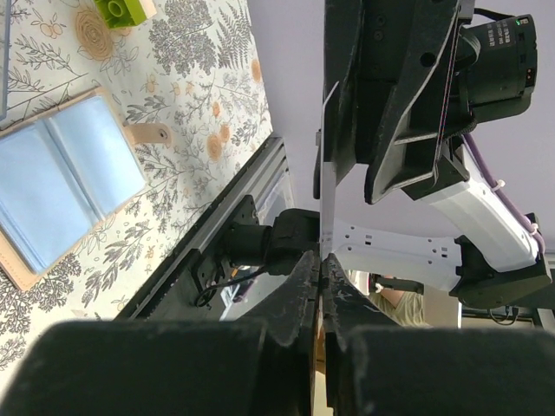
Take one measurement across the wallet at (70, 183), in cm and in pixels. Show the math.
Real size ≈ 9.7 cm
Edges: (19, 124), (102, 219)
Apparent size = √((102 - 19)² + (219 - 124)²) = 126 px
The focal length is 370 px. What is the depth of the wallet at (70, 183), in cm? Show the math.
Distance = focal length × real size / apparent size = 370 × 9.7 / 126 = 28.5 cm
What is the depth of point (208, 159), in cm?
52.1
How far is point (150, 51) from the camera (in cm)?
40.5
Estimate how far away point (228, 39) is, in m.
0.574
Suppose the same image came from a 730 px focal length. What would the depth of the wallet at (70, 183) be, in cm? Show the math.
Distance = focal length × real size / apparent size = 730 × 9.7 / 126 = 56.2 cm
